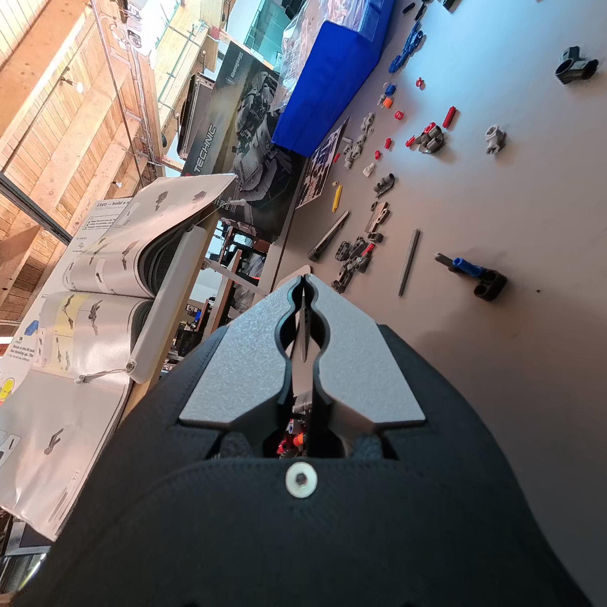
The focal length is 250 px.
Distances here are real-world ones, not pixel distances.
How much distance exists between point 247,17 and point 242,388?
7.418 m

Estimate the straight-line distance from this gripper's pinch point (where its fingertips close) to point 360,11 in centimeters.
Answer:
53.7

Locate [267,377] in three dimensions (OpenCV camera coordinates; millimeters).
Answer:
(-11, 22, 75)

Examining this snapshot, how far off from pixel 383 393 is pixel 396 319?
13.2 cm

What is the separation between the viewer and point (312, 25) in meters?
0.489

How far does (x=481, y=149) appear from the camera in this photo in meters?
0.173

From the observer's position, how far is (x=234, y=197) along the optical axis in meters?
0.626

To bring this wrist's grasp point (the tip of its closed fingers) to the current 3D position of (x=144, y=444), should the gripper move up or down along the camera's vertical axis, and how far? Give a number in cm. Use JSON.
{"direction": "down", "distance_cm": 4.8}

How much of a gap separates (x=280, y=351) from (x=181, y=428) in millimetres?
38

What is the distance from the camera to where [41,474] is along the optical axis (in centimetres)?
27.5

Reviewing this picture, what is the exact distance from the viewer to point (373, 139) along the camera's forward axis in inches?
13.30

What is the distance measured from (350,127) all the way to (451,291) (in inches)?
16.05

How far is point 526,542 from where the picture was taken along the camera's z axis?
4.5cm

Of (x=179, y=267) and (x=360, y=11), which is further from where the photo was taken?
(x=360, y=11)

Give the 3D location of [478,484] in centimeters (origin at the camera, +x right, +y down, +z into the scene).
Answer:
(3.6, 3.7, 5.2)

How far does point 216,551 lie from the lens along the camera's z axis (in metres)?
0.041

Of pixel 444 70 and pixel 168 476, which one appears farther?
pixel 444 70

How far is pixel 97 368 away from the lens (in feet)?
1.020

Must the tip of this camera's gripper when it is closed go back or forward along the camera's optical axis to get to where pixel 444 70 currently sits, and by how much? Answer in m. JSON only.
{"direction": "forward", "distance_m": 0.092}

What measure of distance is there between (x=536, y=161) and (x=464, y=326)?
0.097 m

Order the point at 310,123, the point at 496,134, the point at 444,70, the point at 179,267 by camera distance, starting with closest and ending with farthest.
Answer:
1. the point at 496,134
2. the point at 444,70
3. the point at 179,267
4. the point at 310,123

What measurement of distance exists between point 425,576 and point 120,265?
14.84 inches

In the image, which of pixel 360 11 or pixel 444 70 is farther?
pixel 360 11

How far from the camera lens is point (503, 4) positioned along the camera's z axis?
19.9cm

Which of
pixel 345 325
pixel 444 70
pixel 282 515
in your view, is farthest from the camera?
pixel 444 70

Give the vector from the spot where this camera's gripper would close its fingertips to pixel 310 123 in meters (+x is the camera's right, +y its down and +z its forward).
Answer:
(0.016, -0.372, 0.398)

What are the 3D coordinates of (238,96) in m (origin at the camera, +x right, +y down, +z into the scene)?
(-0.157, -0.498, 0.612)
